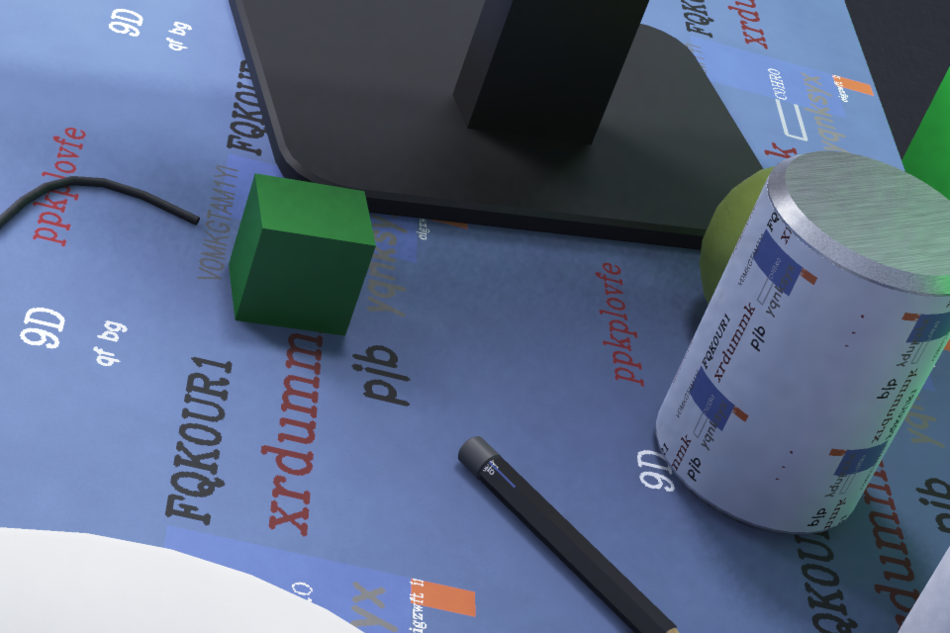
By my estimate, the can located at <811, 343> is 618 mm from the camera.
From the camera's viewpoint, the farther of the surface at <373, 111> and the surface at <129, 444> is the surface at <373, 111>.
The block located at <301, 255> lies at roughly 655 mm from the camera.
